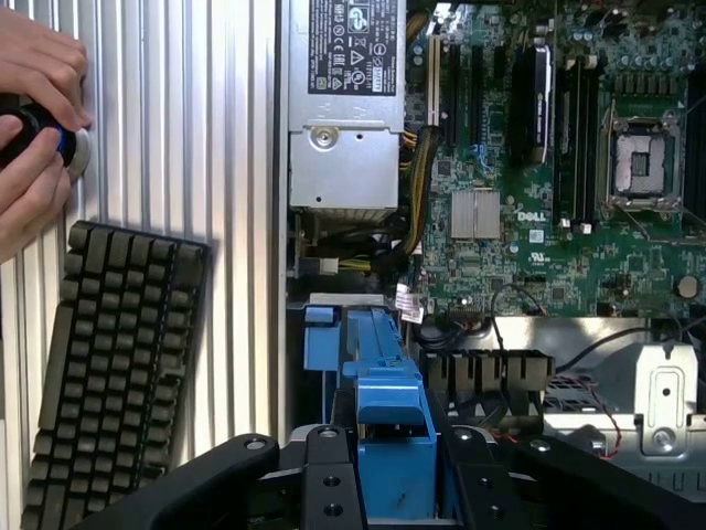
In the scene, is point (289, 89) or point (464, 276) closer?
point (289, 89)

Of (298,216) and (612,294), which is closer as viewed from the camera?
(298,216)

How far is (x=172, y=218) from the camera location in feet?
1.380

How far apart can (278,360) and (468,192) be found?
24.1 centimetres

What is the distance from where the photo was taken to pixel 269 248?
1.384ft

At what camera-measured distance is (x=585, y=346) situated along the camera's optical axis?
42.3cm

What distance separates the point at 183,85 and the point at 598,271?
0.434m

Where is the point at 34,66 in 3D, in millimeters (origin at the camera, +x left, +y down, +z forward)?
(269, -172, 364)

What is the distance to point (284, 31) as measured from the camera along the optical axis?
245 millimetres

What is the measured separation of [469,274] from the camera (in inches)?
15.94

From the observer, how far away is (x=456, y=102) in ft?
1.295

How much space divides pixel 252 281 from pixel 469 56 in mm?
292

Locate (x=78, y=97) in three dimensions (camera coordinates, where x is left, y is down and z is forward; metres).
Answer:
(0.253, -0.159, 0.396)

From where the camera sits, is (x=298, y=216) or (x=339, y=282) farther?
(x=339, y=282)

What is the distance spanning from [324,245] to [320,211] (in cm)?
6.9

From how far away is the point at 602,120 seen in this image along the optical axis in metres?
0.398

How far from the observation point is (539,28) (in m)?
0.337
